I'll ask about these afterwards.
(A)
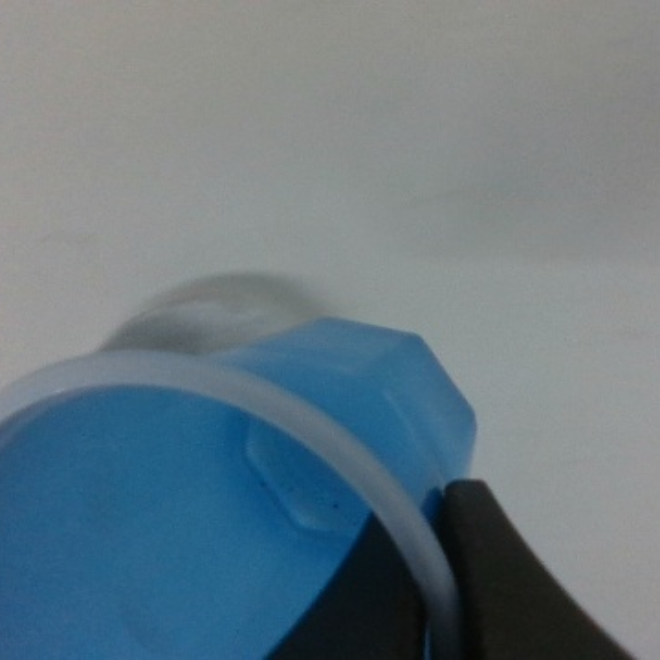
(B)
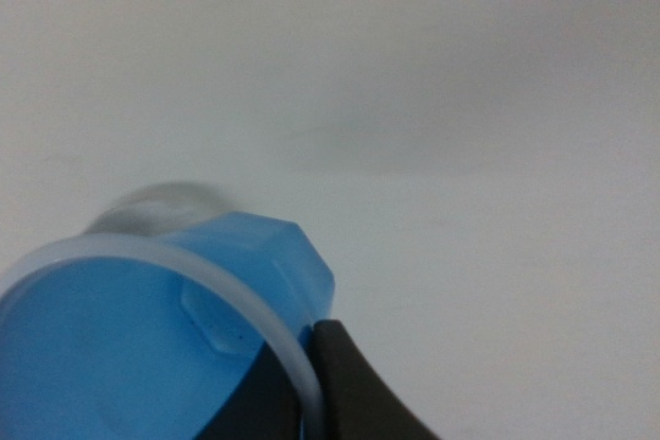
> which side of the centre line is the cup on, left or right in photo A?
left
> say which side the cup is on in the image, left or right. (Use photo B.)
left
